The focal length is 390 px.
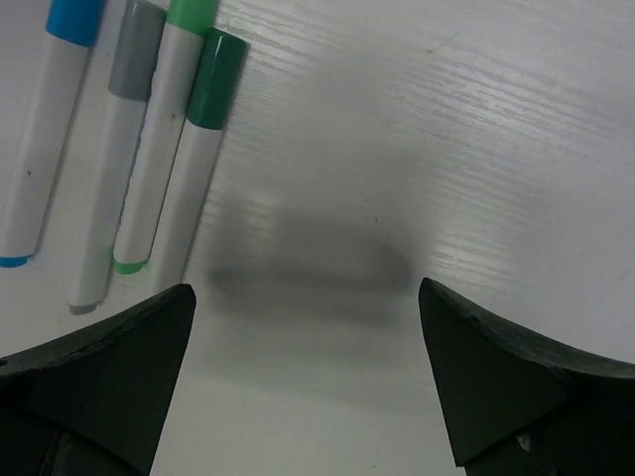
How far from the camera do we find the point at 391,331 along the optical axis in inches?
6.76

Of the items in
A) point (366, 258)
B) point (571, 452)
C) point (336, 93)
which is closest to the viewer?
point (571, 452)

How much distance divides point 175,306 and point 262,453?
0.12m

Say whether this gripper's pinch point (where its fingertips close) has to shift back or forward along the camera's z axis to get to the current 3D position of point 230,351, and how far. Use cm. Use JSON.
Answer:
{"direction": "forward", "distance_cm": 2.8}

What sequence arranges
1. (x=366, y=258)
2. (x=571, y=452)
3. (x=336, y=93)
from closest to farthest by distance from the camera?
1. (x=571, y=452)
2. (x=336, y=93)
3. (x=366, y=258)

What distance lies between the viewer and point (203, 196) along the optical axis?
0.493 feet

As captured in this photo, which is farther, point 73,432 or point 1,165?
point 1,165

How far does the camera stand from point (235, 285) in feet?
0.54

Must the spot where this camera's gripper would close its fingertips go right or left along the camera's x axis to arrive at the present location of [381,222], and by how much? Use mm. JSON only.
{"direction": "right", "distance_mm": 29}

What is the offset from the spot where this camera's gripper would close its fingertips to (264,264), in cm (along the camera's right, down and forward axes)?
(-1.7, -1.0, 1.2)

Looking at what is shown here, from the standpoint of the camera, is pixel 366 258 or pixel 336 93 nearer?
pixel 336 93

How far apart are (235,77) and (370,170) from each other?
0.06m

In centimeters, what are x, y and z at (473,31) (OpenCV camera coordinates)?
(5.1, -6.9, 12.8)

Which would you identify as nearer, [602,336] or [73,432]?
[73,432]

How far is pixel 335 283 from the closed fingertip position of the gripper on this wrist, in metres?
0.02

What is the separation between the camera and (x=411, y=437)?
0.20 meters

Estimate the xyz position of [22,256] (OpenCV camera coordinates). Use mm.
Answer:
(-120, 6, 156)

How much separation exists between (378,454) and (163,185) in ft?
0.55

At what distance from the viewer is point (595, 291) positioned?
6.41 inches

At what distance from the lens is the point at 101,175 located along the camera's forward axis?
143mm

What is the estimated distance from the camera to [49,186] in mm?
147

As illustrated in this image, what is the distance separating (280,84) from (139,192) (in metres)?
0.06

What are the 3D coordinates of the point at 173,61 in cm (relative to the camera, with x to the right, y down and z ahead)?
(-4.8, -5.9, 12.7)

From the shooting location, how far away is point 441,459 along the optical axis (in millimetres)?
200

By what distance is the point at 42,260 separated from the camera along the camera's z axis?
16.2cm

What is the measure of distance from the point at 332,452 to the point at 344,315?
8.2cm
